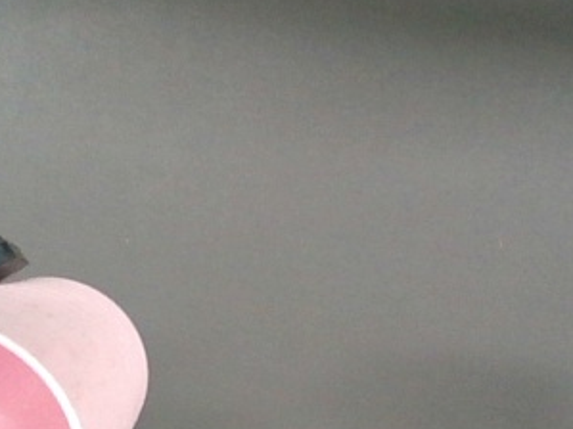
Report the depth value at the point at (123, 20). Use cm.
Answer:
about 55.0cm
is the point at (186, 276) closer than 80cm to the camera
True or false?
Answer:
true
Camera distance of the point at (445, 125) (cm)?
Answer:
about 53.3cm
